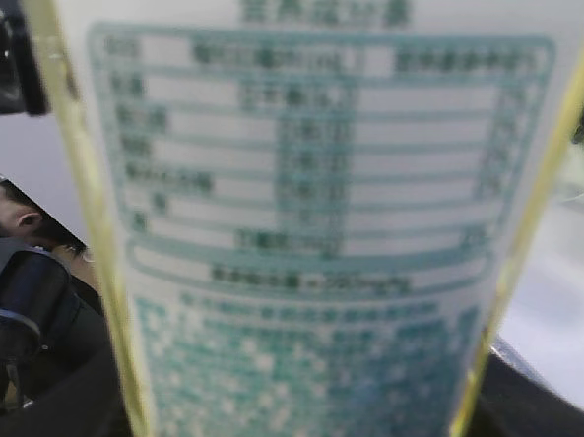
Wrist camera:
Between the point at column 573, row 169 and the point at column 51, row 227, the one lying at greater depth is the point at column 51, row 227.
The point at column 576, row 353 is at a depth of 32.9 cm.
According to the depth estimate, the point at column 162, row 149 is 4.0 cm from the camera.
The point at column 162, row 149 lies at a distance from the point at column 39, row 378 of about 53.8 cm.
